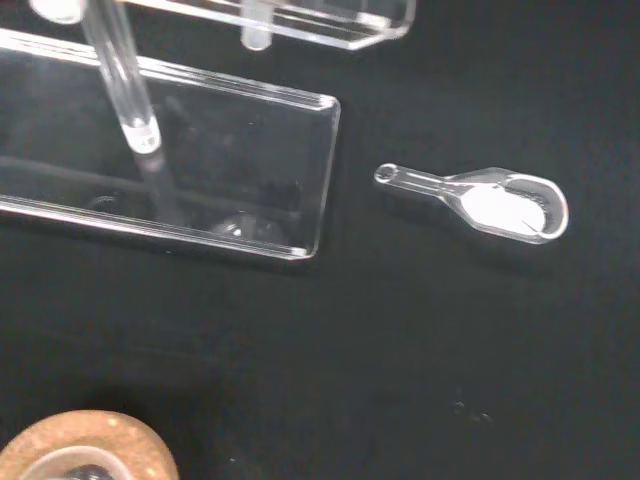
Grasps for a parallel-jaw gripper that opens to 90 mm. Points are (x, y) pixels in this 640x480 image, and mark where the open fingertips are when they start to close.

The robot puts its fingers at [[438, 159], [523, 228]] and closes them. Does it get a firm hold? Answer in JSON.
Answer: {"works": false, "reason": "slips"}

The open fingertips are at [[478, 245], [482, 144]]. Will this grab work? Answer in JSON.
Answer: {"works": true}

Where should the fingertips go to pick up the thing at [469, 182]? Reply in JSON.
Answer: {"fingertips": [[501, 241], [516, 162]]}

